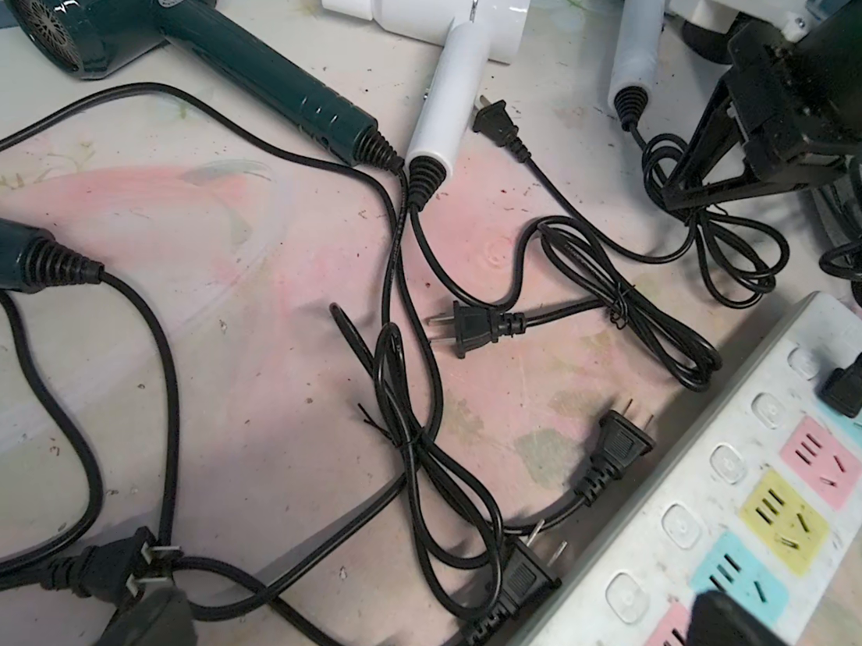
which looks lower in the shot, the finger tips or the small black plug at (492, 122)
the finger tips
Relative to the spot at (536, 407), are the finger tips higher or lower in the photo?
lower
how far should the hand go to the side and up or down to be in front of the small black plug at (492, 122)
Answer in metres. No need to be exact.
0.04 meters right, 0.02 meters up
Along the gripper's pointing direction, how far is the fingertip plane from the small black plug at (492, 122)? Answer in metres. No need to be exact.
0.32 meters
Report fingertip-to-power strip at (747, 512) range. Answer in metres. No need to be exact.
0.20 meters
